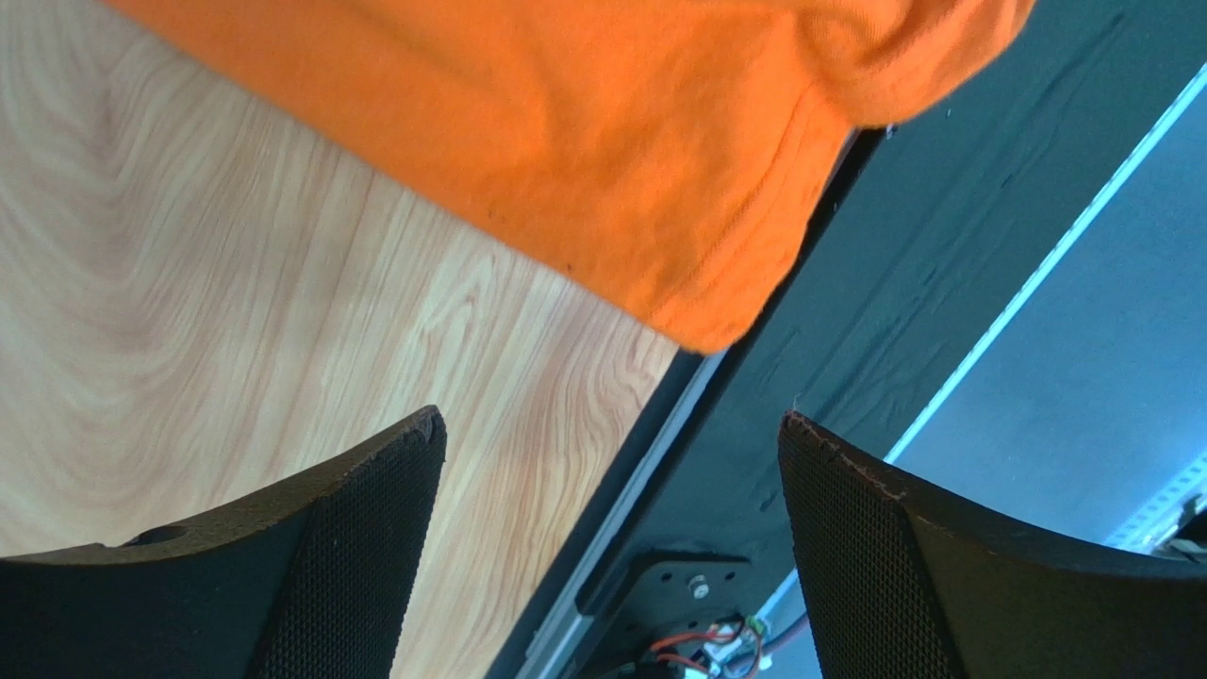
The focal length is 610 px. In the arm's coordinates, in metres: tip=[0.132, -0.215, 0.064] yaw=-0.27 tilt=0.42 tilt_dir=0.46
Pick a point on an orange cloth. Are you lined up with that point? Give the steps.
Orange cloth: at (622, 128)
Where the gripper would land: (550, 302)
Gap right in the picture: about 0.020 m
Gap up in the picture: about 0.056 m
Picture right, in the arm's axes = (cos(yaw), sin(yaw)) = (cos(-0.27), sin(-0.27)) = (0.964, -0.267)
Picture up, in the arm's axes = (-sin(yaw), cos(yaw)) = (0.267, 0.964)
Move = gap right * picture right + gap up * picture up = 0.020 * (0.964, -0.267) + 0.056 * (0.267, 0.964) = (0.034, 0.049) m
Goal = tip + move = (0.132, -0.215) + (0.034, 0.049) = (0.166, -0.166) m
Length of the move = sqrt(0.034^2 + 0.049^2) = 0.060 m
Lined up (within 0.02 m)? 0.060 >= 0.02, so no
